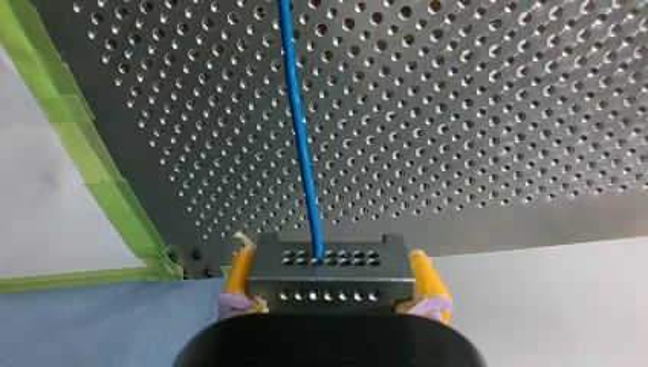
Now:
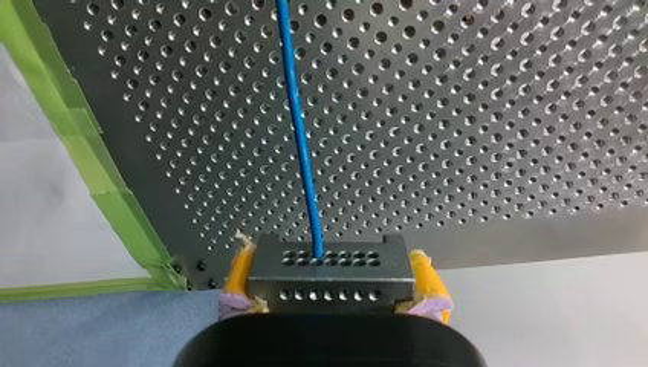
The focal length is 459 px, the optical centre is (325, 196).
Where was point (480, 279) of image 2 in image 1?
[478, 266]
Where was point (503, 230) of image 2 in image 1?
[501, 215]
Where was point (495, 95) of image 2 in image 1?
[493, 77]
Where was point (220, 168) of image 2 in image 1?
[215, 155]
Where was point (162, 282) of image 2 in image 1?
[158, 271]
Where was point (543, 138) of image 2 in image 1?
[541, 121]
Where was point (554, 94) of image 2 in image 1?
[552, 75]
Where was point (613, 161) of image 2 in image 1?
[612, 144]
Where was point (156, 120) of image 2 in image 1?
[149, 105]
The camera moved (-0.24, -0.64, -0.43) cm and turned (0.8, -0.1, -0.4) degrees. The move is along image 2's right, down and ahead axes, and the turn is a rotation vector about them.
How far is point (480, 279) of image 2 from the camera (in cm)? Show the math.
Match in image 1: (478, 266)
Lens distortion: small
Corrected for the turn = (478, 266) rotated by (-0.8, 0.1, 0.4) degrees = (479, 274)
Disparity in y = 274 − 279 = -5 px, too small to triangulate
Estimated depth ≈ 48.0 cm
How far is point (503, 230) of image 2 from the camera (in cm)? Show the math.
Match in image 1: (501, 215)
Lens distortion: small
Corrected for the turn = (501, 215) rotated by (-0.8, 0.1, 0.4) degrees = (502, 223)
Disparity in y = 223 − 230 = -7 px, too small to triangulate
Estimated depth ≈ 42.3 cm
